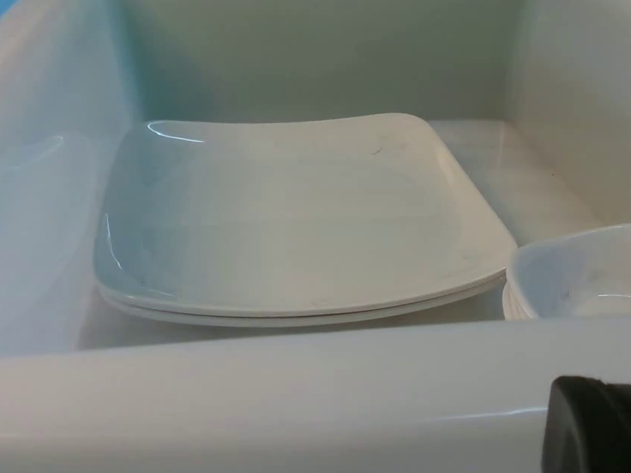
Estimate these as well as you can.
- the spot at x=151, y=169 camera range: 514 millimeters.
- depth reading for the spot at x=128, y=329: 359 millimeters.
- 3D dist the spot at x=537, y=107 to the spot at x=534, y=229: 153 millimeters.
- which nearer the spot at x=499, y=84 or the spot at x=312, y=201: The spot at x=312, y=201.
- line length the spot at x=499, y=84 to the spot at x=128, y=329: 400 millimeters.
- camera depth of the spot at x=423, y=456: 126 millimeters.
